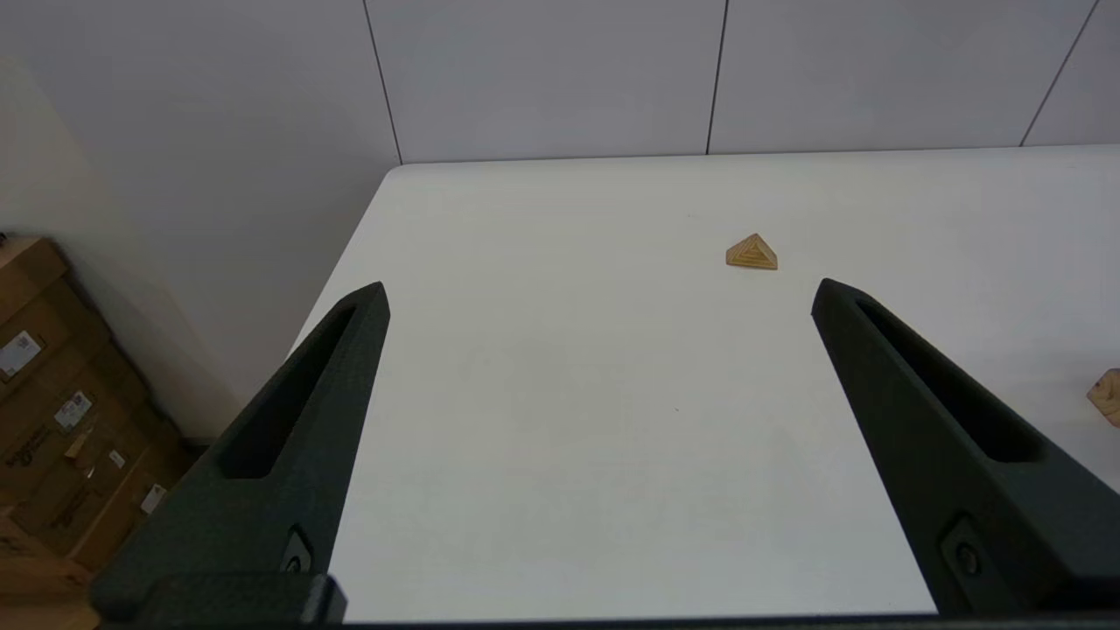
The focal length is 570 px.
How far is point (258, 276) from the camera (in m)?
0.869
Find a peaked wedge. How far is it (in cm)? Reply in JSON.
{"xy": [752, 254], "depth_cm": 53.8}
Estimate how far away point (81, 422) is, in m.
0.955
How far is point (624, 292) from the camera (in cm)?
51.5
